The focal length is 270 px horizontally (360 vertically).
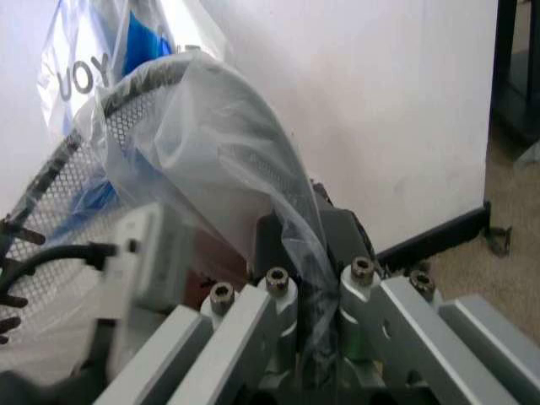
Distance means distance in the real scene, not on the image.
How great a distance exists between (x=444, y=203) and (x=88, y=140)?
24.15 inches

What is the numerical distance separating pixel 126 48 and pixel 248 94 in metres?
0.29

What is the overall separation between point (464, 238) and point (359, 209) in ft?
0.84

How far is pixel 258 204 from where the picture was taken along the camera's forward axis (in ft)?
0.40

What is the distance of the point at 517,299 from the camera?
0.48 metres

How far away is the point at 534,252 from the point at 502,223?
7.6 centimetres

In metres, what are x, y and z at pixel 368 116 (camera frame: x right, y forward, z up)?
(0.173, 0.466, 0.112)

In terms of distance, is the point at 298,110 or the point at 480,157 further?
the point at 480,157

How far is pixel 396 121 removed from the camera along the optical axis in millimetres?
476

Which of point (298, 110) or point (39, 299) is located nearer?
point (39, 299)

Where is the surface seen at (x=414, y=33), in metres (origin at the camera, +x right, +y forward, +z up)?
(0.234, 0.428, 0.203)

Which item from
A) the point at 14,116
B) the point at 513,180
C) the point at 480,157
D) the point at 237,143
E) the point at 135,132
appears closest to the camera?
the point at 237,143

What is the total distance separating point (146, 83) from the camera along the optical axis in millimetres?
142

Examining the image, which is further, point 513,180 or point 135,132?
point 513,180

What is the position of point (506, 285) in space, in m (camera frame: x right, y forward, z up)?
(0.444, 0.499, -0.113)

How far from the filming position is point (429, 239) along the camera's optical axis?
1.879ft

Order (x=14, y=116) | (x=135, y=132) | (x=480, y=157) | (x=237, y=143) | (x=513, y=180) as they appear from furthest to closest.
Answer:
(x=513, y=180) → (x=480, y=157) → (x=14, y=116) → (x=135, y=132) → (x=237, y=143)

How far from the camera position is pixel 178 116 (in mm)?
127

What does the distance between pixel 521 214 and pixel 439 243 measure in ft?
0.64

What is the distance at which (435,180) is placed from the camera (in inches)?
20.94

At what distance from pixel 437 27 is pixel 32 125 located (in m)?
0.63

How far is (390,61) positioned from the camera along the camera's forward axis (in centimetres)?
43.8

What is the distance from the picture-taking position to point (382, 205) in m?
0.53
